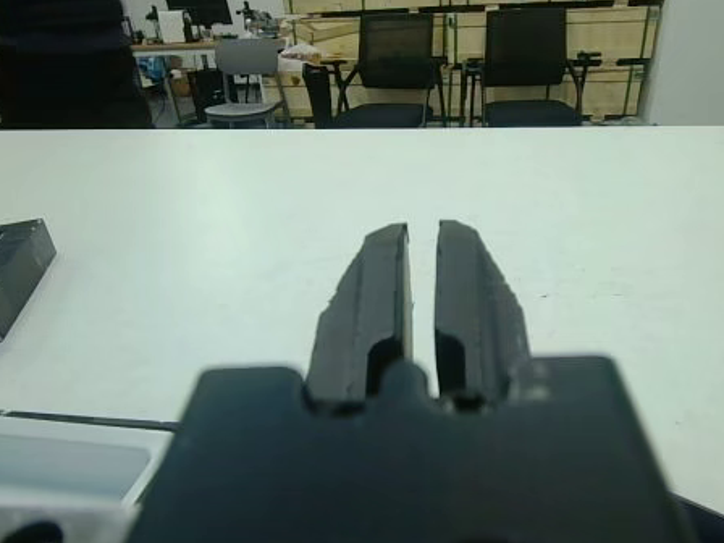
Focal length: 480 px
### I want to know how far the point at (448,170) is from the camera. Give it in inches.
18.1 inches.

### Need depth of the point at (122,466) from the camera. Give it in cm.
16.0 centimeters.

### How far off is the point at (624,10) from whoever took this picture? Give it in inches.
105.5 inches.

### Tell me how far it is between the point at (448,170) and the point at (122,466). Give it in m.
0.374 meters.

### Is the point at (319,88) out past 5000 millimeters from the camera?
No.

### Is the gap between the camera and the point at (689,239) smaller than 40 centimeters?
Yes.

